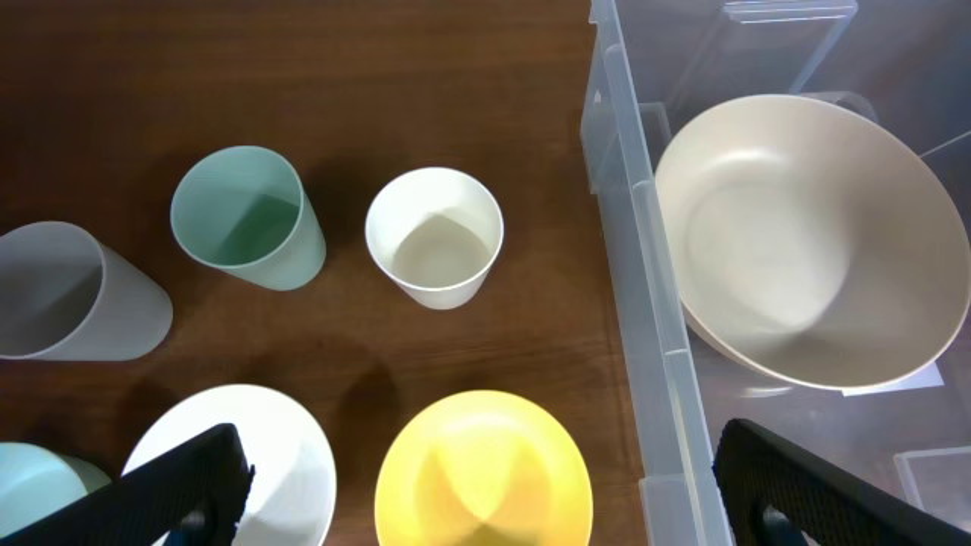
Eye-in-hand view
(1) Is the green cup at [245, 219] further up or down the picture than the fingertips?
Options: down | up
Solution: up
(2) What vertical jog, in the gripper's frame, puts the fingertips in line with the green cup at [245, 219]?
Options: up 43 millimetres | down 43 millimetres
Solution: down 43 millimetres
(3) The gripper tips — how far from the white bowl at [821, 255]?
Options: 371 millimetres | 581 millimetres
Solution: 371 millimetres
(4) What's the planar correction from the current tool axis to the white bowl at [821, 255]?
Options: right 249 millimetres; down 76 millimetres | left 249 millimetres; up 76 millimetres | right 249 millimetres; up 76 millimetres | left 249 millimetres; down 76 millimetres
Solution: right 249 millimetres; down 76 millimetres
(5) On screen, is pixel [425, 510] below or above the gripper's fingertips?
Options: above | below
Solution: below
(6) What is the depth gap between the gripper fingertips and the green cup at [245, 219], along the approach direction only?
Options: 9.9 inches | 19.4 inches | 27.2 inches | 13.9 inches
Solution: 9.9 inches
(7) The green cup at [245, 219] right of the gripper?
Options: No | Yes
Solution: No
